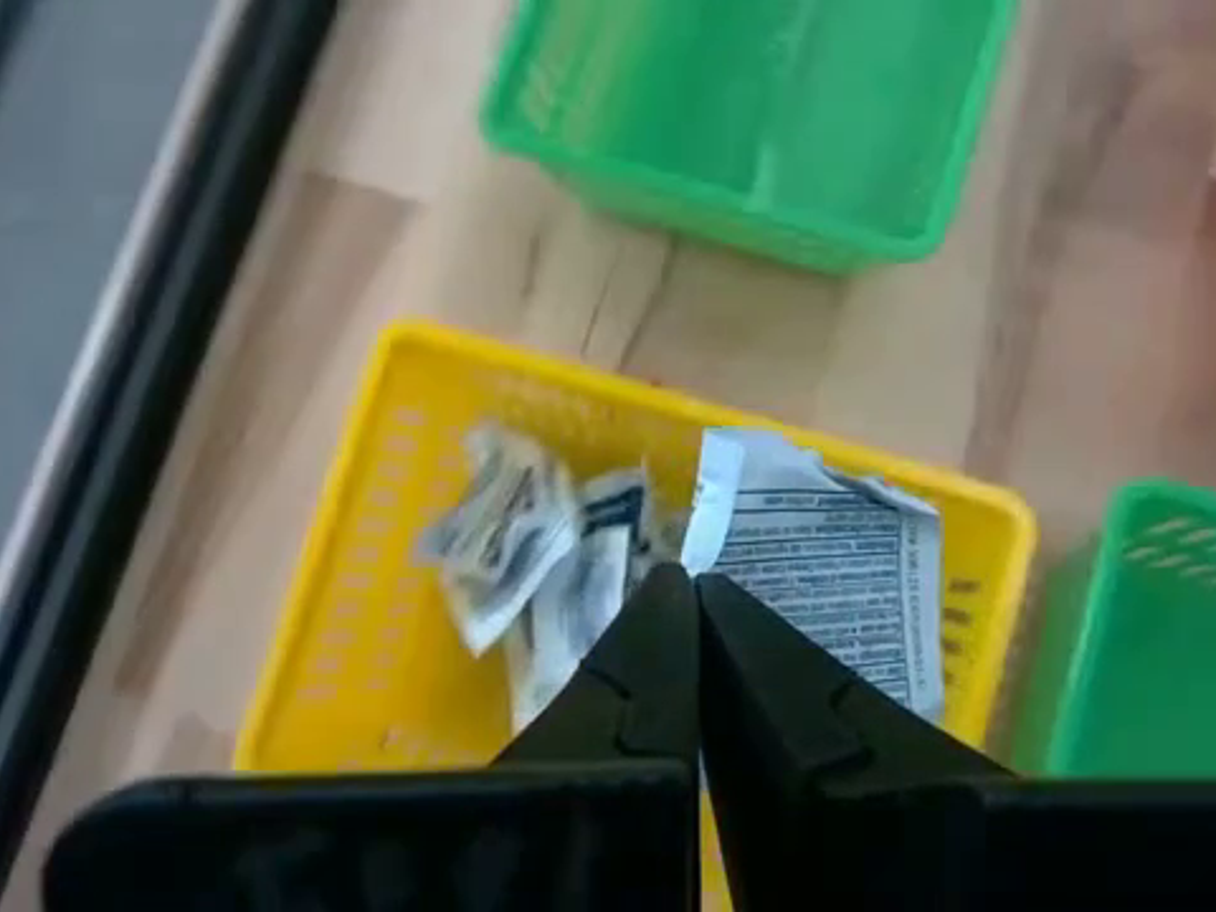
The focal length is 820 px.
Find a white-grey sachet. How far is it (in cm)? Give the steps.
Pixel: (827, 571)
Edges: (699, 470), (938, 618)
Span in pixels = sqrt((938 - 699)^2 + (618 - 470)^2) = 281 px
Physical span ≈ 4.5 cm
Distance from the camera = focal length * physical span / span in pixels = 820 * 4.5 / 281 = 13.1 cm
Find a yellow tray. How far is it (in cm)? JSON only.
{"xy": [381, 548], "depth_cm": 21.0}
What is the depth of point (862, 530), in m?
0.125
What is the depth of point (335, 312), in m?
0.257
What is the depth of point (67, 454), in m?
0.245
